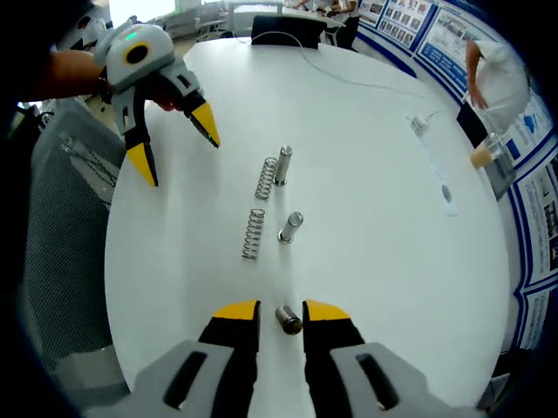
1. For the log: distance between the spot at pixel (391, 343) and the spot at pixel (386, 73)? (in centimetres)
81.0 centimetres.
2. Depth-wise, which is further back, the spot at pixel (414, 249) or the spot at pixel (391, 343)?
The spot at pixel (414, 249).
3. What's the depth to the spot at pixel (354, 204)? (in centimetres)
22.3 centimetres.
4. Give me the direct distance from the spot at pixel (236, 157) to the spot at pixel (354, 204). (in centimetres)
16.3 centimetres.
